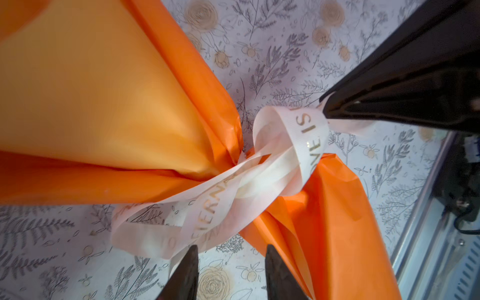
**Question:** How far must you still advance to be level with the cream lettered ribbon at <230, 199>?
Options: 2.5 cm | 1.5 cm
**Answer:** 2.5 cm

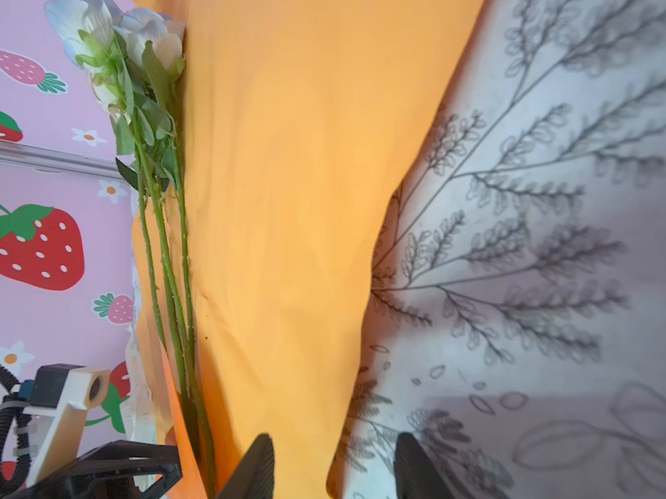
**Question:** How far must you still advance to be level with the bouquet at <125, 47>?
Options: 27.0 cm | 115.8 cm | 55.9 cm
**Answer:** 27.0 cm

